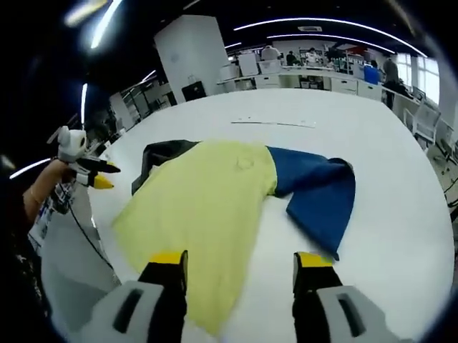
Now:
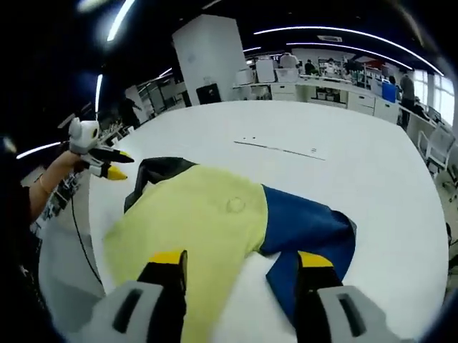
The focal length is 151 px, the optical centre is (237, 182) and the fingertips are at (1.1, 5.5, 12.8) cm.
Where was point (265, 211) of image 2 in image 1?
[272, 164]
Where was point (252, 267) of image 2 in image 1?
[271, 208]
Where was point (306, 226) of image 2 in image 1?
[310, 170]
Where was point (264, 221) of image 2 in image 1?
[273, 171]
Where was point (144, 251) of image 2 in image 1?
[158, 223]
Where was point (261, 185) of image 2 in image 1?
[265, 146]
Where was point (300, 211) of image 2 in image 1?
[302, 160]
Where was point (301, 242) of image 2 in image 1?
[309, 182]
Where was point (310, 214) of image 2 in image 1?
[311, 162]
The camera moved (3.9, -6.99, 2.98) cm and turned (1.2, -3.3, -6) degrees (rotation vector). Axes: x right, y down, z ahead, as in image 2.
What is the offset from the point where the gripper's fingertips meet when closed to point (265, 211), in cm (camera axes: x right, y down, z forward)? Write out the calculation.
Match in image 1: (272, 164)
Lens distortion: small
Corrected for the turn = (272, 164) rotated by (-1.2, 3.3, 6) degrees = (283, 171)
Parallax in y = 171 - 211 = -40 px
Pixels from centre = 171 - 182 = -11 px
Depth = (focal length * move down - pixels from centre * move ahead) / parallax = (151 * (-6.99) - (-11) * 2.98) / (-40) = (-1055.49 - (-32.78)) / (-40) = -1022.71 / (-40) = 25.6 cm
Right of the camera = (x - centre x) * depth / focal length = (265 - 237) * 25.6 / 151 = 4.7 cm
Down from the camera = (y - centre y) * depth / focal length = (211 - 182) * 25.6 / 151 = 4.9 cm
From the fingertips = (right, down, depth) - fingertips = (4.7, 4.9, 25.6) - (1.1, 5.5, 12.8) = (3.6, -0.6, 12.8) cm
If I closed now, would that point be between the fingertips? no
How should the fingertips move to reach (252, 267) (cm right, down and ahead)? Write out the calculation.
Match in image 1: (271, 208)
Lens distortion: too large to triangulate
Estimated depth: about 19.3 cm
Right of the camera: about 2.3 cm
Down from the camera: about 12.3 cm
From the fingertips = (right, down, depth) - fingertips = (2.3, 12.3, 19.3) - (1.1, 5.5, 12.8) = (1.2, 6.8, 6.5) cm
If I closed now, would that point be between the fingertips? no
